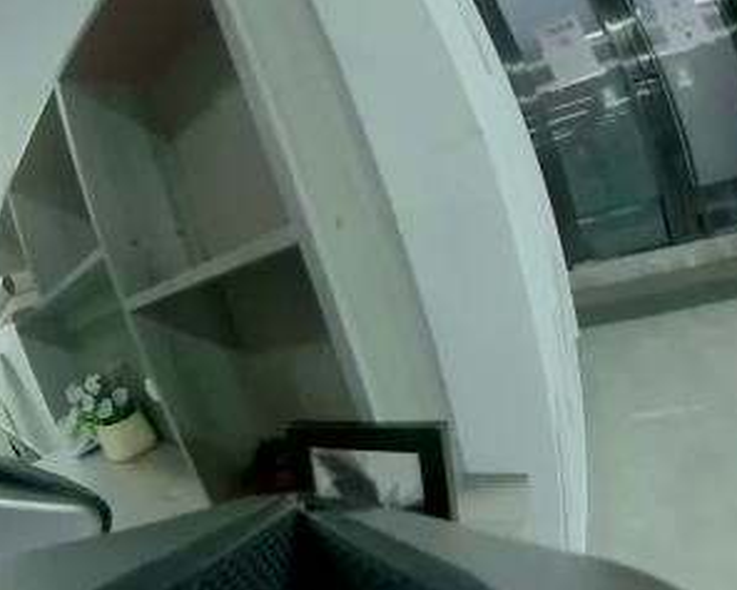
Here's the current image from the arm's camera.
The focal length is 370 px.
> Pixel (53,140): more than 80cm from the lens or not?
No.
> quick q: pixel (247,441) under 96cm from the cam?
Yes.
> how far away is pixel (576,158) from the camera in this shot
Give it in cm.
265.0cm.
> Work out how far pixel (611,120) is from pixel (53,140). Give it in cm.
321.1cm.
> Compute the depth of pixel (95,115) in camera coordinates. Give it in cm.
34.2cm.
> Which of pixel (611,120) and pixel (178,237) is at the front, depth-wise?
Pixel (178,237).
